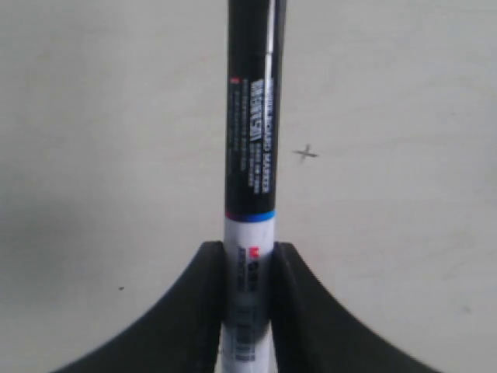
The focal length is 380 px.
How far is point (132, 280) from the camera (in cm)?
18.3
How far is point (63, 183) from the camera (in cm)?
17.4
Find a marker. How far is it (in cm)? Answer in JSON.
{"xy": [256, 23], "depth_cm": 9.0}
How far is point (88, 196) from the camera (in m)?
0.175
